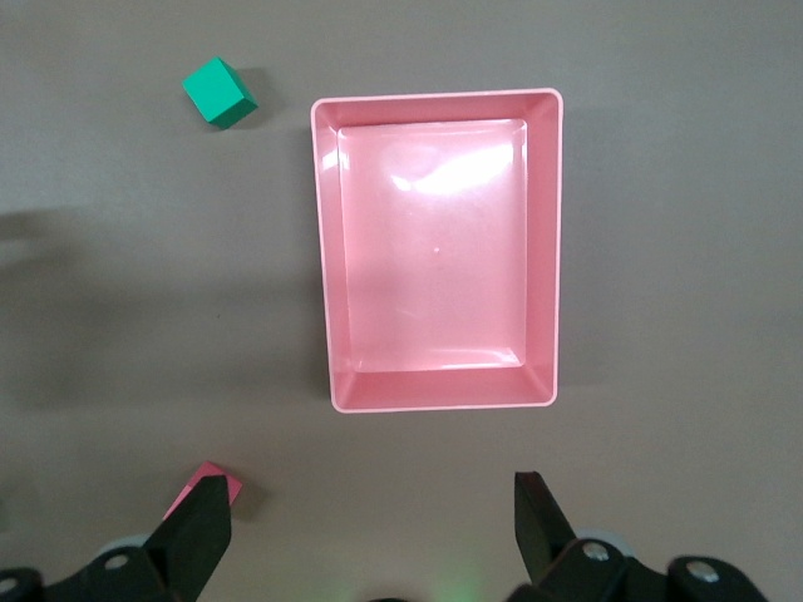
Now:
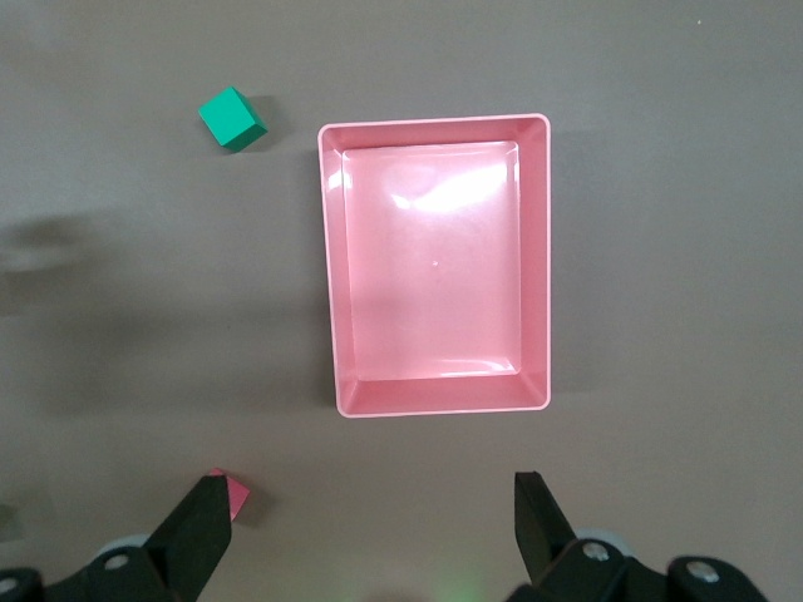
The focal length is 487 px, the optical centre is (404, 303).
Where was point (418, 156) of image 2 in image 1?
[419, 134]
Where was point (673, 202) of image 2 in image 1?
[690, 186]
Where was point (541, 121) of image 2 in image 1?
[553, 96]
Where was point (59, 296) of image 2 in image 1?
[39, 282]
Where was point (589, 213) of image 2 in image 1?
[600, 197]
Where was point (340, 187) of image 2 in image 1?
[336, 167]
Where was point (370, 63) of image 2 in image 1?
[368, 32]
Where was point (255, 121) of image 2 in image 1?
[244, 95]
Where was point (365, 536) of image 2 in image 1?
[362, 530]
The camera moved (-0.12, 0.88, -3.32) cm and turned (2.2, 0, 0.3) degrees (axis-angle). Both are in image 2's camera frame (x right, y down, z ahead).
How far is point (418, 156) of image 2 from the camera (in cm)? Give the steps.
Same point in image 1: (419, 134)
Lens distortion: small
Without the rotation = (419, 134) rotated by (-2.2, 0, -0.3) degrees = (418, 155)
Shift in y = 155 - 156 = -1 px, too small to triangulate
Depth ≈ 60.2 cm
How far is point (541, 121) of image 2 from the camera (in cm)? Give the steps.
Same point in image 1: (553, 96)
Lens distortion: small
Without the rotation = (553, 96) rotated by (-2.2, 0, -0.3) degrees = (550, 117)
Shift in x = 550 - 541 = 9 px, too small to triangulate
Depth ≈ 50.2 cm
